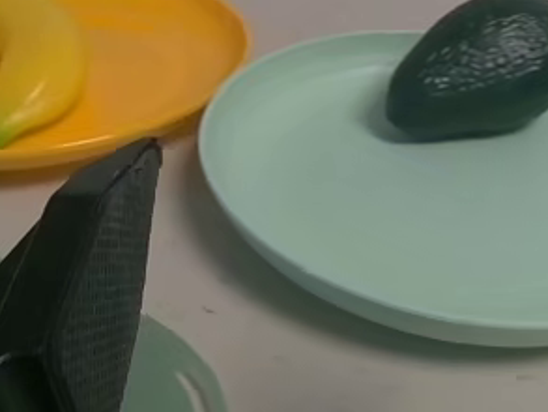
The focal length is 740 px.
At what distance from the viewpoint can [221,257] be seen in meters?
0.253

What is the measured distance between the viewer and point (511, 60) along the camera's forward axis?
0.876ft

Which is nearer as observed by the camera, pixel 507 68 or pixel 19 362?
pixel 19 362

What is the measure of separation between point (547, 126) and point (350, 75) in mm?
86

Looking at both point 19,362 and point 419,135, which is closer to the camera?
point 19,362

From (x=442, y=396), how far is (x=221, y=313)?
0.070 m

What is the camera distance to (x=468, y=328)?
19.4 centimetres

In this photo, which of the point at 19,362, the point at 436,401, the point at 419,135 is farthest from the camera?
the point at 419,135

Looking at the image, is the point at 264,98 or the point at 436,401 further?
the point at 264,98

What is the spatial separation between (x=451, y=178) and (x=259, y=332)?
0.099m

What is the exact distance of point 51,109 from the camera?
29.0 centimetres

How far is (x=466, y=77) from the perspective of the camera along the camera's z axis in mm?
267

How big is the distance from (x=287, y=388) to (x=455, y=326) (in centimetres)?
5.0

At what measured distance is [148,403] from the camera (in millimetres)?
206

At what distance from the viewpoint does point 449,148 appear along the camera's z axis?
0.947 ft

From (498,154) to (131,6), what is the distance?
0.205 meters

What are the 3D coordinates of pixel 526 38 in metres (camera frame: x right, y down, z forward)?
(0.095, -0.063, 0.269)

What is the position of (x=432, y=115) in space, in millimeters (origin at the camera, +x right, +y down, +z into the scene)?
(60, -34, 272)

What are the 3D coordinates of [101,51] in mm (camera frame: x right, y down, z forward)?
(-80, -73, 344)

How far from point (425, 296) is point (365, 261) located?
0.022m

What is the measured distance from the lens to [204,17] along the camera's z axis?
14.21 inches

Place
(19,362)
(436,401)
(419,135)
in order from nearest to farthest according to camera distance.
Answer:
(19,362) < (436,401) < (419,135)

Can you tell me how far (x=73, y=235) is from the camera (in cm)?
10.0
